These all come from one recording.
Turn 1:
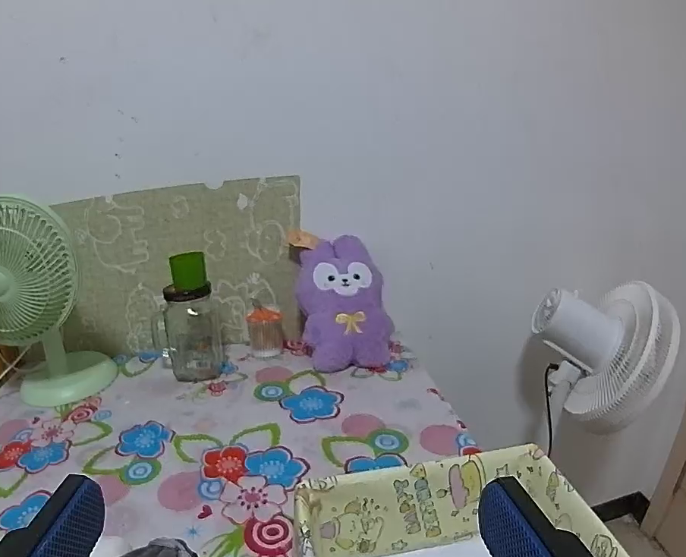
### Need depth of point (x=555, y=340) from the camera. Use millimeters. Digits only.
757

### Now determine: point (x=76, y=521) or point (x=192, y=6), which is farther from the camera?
point (x=192, y=6)

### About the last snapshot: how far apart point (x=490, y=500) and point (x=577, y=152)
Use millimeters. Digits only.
924

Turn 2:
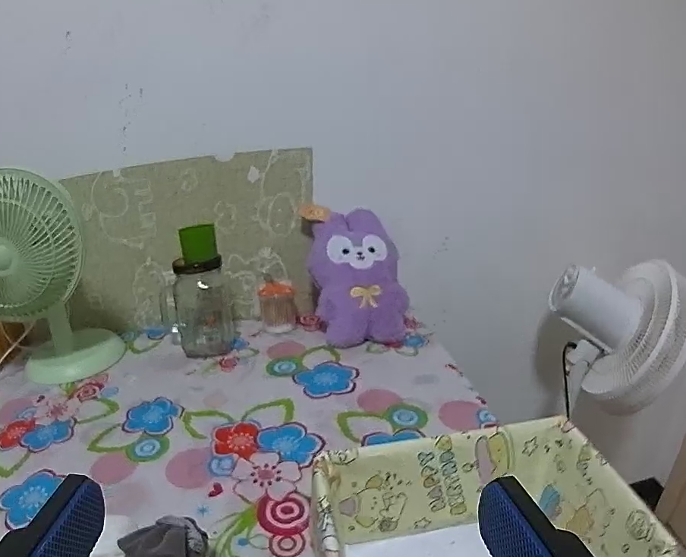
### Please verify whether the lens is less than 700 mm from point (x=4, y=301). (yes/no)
Yes.

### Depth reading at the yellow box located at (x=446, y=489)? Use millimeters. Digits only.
309

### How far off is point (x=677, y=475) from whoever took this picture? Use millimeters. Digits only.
1054

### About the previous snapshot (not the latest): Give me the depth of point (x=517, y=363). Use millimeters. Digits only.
938

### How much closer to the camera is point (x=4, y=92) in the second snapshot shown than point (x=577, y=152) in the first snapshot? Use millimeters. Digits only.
232

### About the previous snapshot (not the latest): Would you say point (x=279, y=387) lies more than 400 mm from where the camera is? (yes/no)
Yes.

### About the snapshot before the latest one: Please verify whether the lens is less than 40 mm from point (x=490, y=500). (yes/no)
No.

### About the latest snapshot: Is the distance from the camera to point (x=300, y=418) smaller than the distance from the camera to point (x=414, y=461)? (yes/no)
No.

